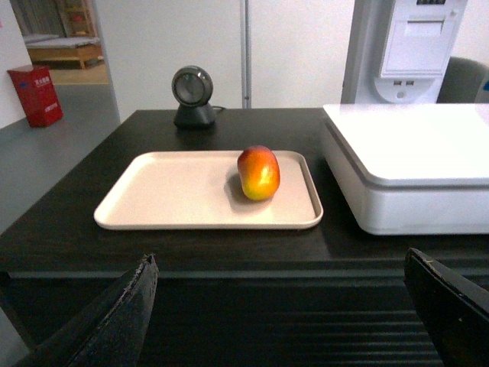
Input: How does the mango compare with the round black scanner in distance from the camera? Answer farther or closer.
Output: closer
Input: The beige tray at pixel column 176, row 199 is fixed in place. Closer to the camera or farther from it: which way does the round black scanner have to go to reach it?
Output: closer
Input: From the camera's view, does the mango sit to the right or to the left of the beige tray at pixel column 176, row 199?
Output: right
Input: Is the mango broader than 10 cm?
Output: no
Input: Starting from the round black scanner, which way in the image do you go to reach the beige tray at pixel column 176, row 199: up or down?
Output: down
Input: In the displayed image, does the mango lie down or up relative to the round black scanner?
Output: down
